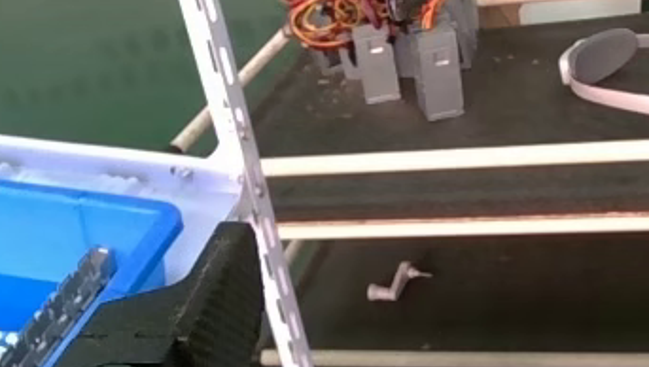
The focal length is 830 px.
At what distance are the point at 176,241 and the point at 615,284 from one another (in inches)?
44.08

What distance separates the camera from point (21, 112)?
3.588 meters

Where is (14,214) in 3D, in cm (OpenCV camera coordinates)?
(-20.2, 2.2, 59.4)

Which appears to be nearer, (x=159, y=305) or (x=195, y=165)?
(x=159, y=305)

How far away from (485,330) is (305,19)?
2.173 ft

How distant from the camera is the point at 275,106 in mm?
1532

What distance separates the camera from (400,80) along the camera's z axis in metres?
1.528

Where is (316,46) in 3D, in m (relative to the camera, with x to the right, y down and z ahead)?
(-0.007, -0.250, 1.538)

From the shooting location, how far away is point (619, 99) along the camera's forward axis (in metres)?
1.250

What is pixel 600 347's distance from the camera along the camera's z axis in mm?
1350

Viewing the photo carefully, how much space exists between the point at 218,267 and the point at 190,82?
143.42 inches

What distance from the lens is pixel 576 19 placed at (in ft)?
5.810

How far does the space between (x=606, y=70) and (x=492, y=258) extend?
17.89 inches

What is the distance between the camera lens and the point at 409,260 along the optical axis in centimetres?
165.0

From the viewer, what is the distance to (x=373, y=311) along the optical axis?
1551 mm

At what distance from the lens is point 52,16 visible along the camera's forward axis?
14.595 ft

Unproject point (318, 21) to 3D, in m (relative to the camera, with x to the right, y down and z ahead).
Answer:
(-0.003, -0.301, 1.572)

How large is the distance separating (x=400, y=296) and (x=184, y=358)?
1468 millimetres

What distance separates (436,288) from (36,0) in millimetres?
3707
